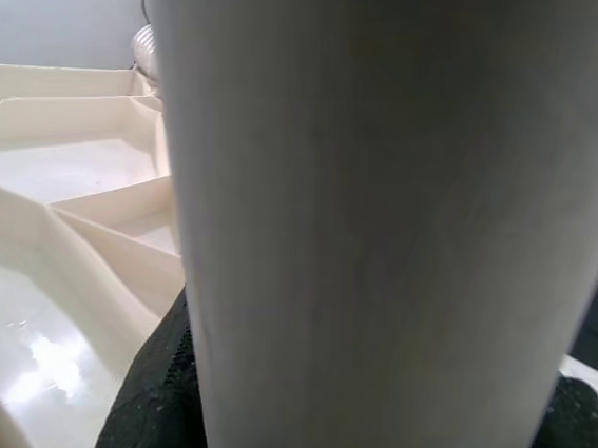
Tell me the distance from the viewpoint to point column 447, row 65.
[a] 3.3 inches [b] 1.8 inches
b

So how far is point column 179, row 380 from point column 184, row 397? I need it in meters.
0.003 meters

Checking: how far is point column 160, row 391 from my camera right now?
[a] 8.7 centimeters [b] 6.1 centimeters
b

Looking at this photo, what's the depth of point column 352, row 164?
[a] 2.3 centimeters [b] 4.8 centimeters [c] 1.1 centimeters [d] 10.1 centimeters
b

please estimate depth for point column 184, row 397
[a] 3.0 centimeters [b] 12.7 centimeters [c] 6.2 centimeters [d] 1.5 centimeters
c

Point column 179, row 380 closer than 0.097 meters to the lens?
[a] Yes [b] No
a

